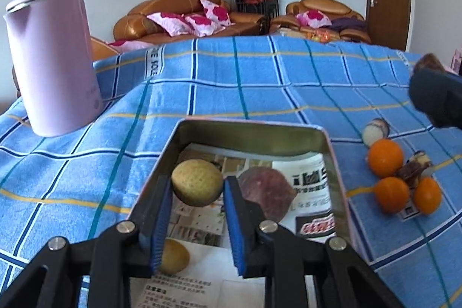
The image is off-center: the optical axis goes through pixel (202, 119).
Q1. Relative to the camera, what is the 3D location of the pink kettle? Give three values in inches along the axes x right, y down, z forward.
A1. (-7.8, -5.2, 9.4)

